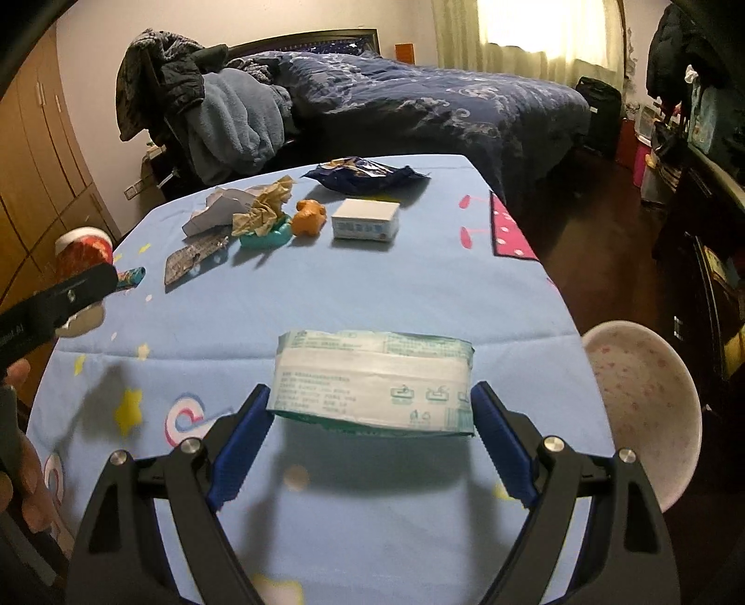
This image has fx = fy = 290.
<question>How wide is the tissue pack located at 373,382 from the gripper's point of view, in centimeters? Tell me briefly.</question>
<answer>Edge to edge, the tissue pack located at 373,382 spans 4.2 cm.</answer>
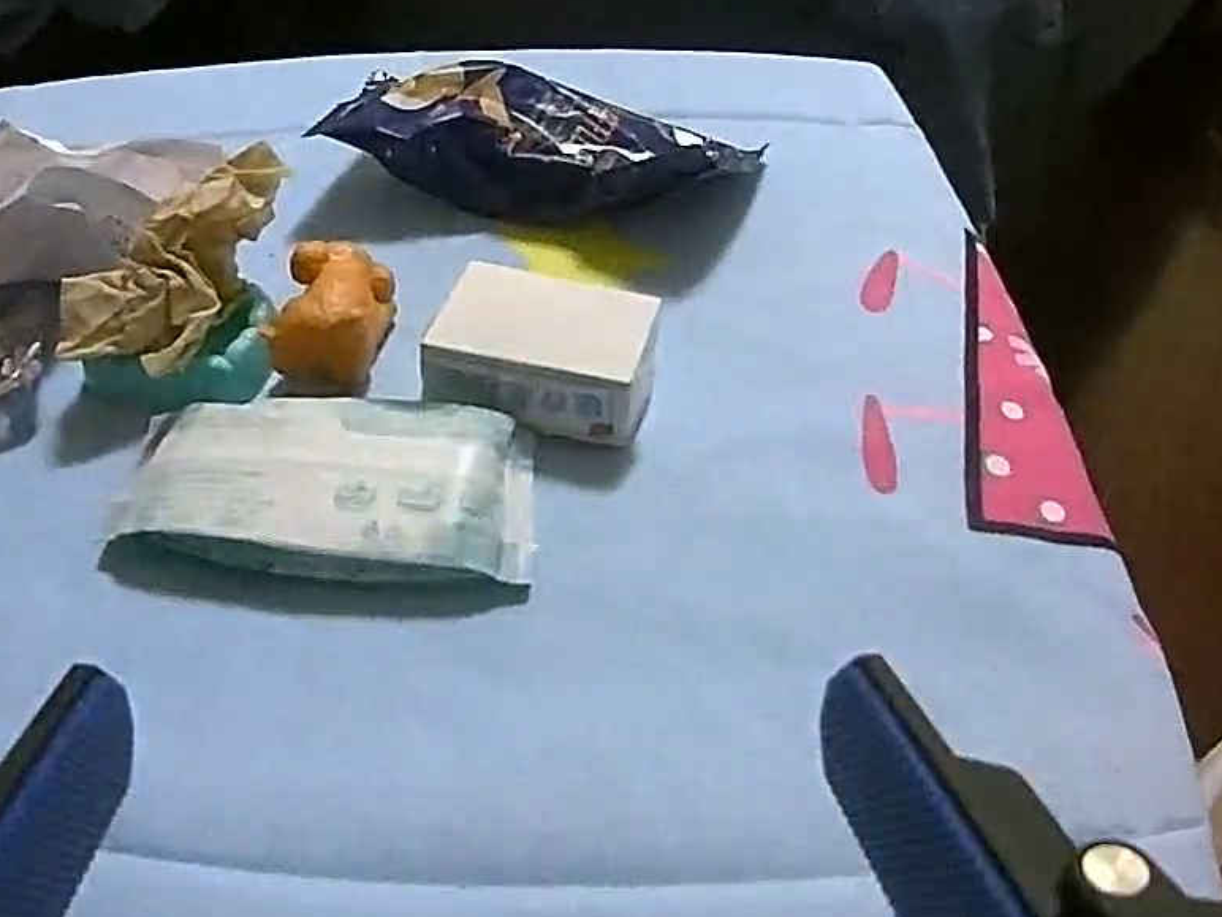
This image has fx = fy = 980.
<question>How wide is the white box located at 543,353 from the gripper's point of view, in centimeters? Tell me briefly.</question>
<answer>Edge to edge, the white box located at 543,353 spans 5.3 cm.</answer>
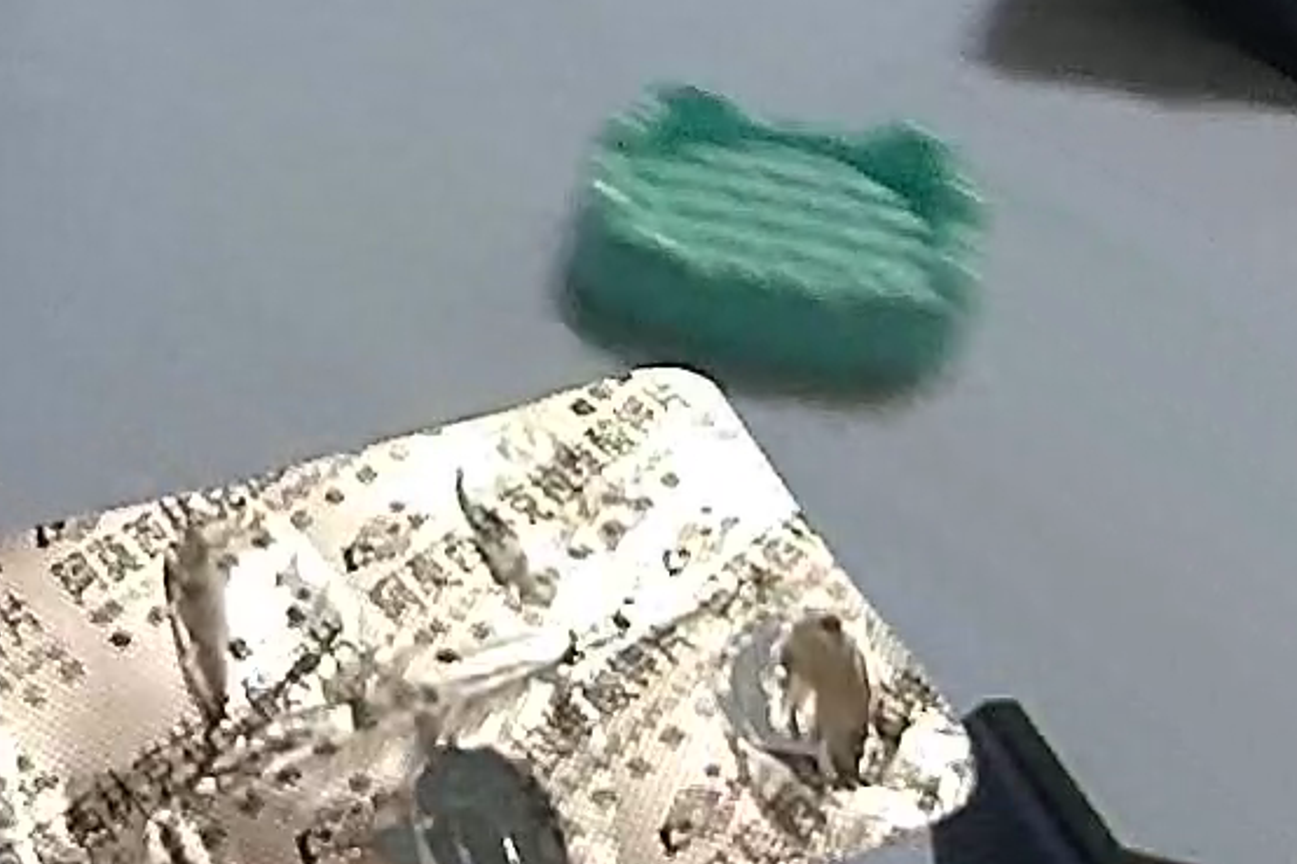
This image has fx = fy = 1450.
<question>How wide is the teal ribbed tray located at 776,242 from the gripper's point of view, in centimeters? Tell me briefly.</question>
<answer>Edge to edge, the teal ribbed tray located at 776,242 spans 5.3 cm.</answer>
